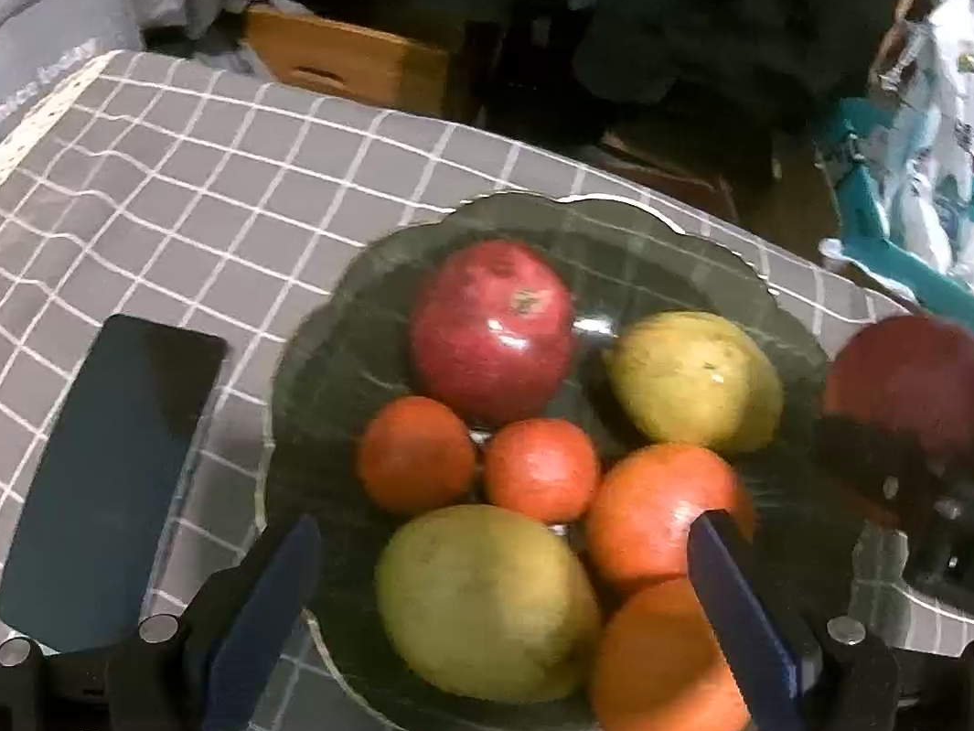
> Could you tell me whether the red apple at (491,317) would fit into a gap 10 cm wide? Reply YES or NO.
YES
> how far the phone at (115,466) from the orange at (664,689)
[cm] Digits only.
22.5
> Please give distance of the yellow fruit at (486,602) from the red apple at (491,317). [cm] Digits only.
10.1
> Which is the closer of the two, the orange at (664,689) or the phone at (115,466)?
orange
